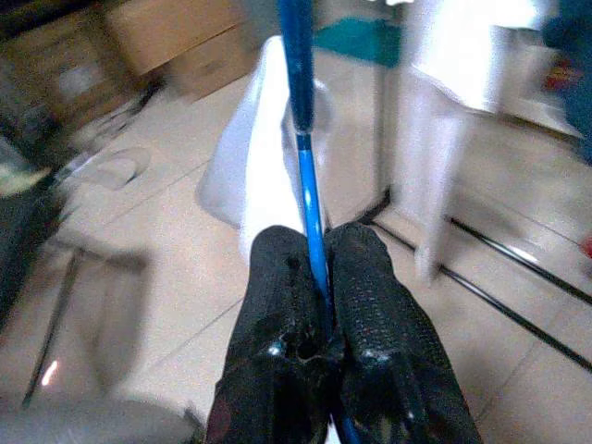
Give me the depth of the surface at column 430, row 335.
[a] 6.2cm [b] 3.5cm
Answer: a
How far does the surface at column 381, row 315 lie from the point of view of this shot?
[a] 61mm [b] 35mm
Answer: a
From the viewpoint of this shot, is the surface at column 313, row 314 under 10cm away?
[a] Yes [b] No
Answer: a
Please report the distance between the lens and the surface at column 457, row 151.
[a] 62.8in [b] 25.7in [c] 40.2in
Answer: b
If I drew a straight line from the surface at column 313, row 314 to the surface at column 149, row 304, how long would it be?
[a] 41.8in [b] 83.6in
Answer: a
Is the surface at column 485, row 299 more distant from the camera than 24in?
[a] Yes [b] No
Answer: a
